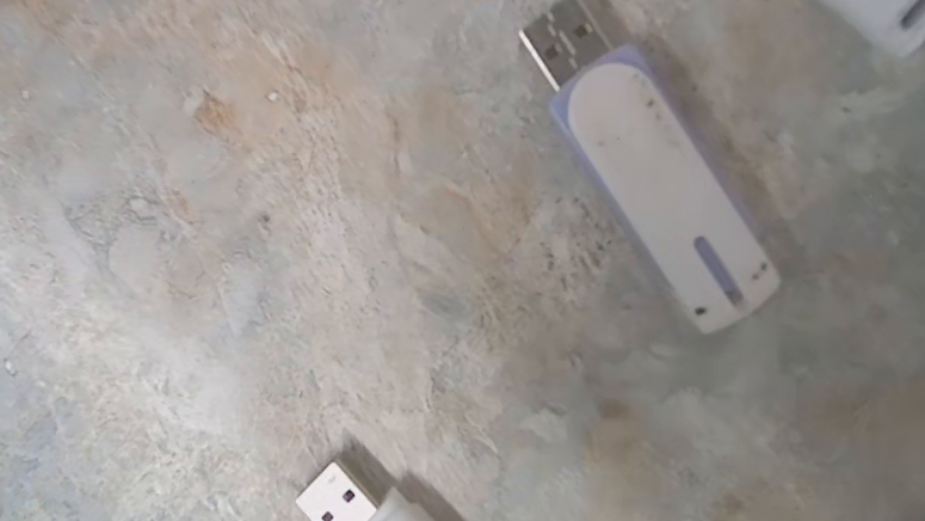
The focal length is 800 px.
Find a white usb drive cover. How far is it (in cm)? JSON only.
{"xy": [627, 133], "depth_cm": 14.1}
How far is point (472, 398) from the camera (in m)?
0.16
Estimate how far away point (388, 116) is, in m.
0.16
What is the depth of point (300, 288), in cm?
16.4
